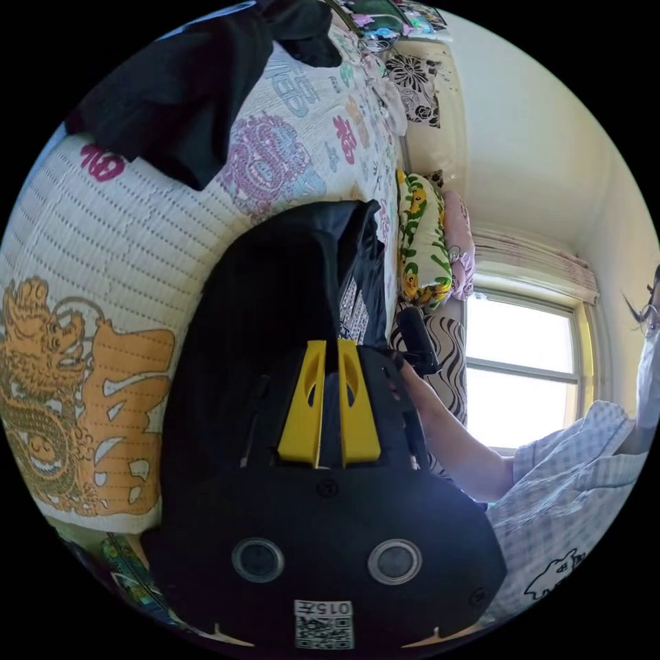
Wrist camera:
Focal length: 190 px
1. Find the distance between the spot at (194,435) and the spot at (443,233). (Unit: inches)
I get 59.4 inches.
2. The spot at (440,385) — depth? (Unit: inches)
Roughly 41.5 inches.
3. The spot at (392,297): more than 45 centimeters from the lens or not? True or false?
True.
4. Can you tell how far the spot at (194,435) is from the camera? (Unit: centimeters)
Depth: 12.4 centimeters.
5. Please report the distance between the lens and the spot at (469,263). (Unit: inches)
The camera is 41.5 inches from the spot at (469,263).
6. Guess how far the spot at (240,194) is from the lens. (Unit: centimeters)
14.0 centimeters.
